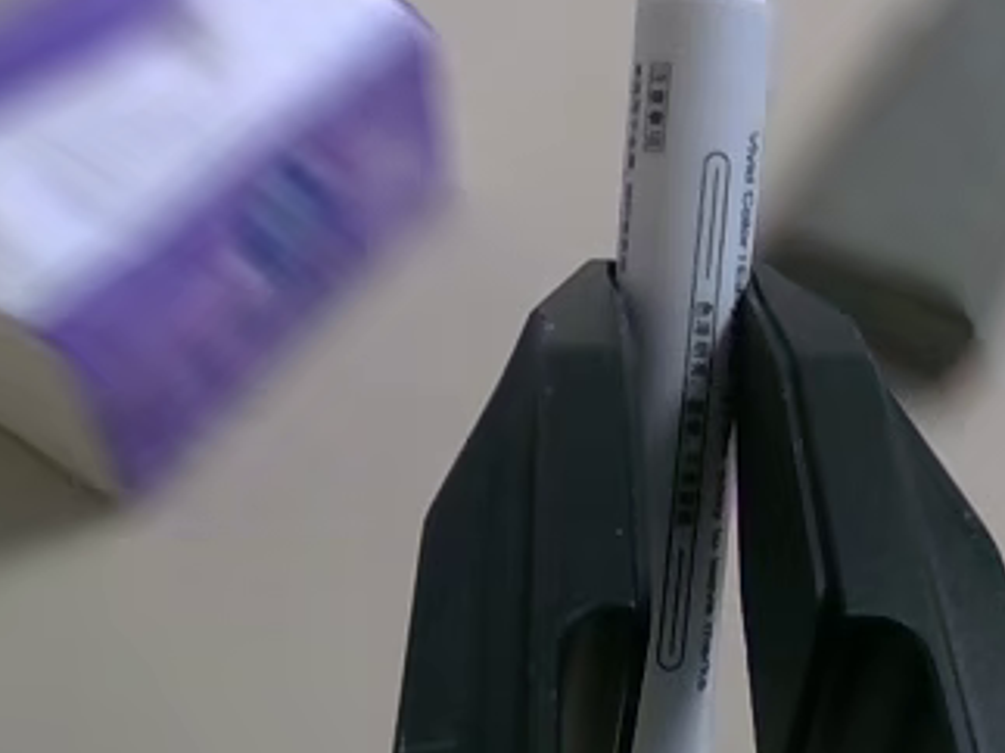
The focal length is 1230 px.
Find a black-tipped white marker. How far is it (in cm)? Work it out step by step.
Location: (682, 244)
Edges: (622, 299), (734, 308)
Size in pixels = sqrt((734 - 622)^2 + (308 - 299)^2) = 112 px
Real size ≈ 1.1 cm
Distance from the camera = focal length * real size / size in pixels = 1230 * 1.1 / 112 = 12.1 cm
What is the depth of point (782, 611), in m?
0.09
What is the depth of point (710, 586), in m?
0.12
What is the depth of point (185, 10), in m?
0.28
